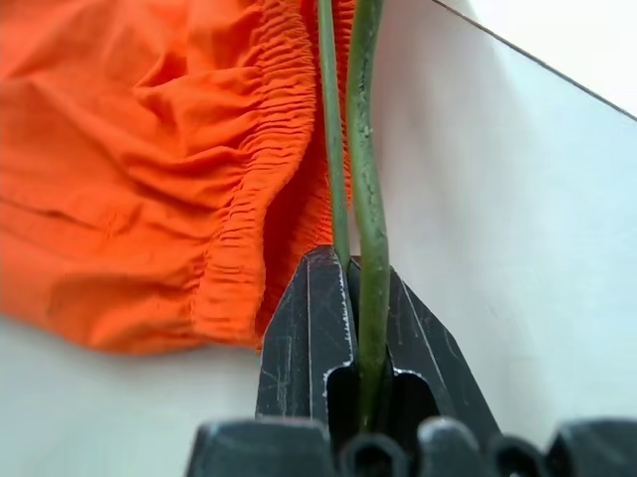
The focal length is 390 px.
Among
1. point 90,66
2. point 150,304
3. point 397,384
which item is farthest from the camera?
point 90,66

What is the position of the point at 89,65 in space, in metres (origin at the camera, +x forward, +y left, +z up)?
(0.161, 0.093, 0.072)

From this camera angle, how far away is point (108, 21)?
0.16 meters

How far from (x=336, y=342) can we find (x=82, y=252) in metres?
0.10

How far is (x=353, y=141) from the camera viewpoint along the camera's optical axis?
2.57 inches

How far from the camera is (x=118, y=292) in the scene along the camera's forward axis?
11.4 centimetres

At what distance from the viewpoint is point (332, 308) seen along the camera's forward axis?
0.219 feet

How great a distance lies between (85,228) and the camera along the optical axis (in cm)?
12.8

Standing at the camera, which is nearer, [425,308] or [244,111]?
[425,308]

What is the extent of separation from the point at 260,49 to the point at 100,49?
0.273 ft

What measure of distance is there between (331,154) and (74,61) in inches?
5.48

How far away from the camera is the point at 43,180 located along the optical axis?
14.1 centimetres

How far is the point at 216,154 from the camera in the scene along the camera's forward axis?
121mm

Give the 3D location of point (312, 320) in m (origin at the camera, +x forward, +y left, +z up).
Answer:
(0.064, 0.000, -0.014)

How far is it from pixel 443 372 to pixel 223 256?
0.222 ft

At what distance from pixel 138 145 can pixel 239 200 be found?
0.05 metres

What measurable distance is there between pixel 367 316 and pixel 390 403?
14 millimetres

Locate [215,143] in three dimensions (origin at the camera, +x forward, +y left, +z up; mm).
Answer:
(124, 31, 30)

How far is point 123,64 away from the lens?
0.514 feet

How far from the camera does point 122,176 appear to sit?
0.14 meters

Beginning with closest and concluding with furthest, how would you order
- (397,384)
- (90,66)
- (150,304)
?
(397,384) → (150,304) → (90,66)

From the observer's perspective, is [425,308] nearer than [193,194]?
Yes

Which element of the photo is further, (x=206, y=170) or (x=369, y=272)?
(x=206, y=170)
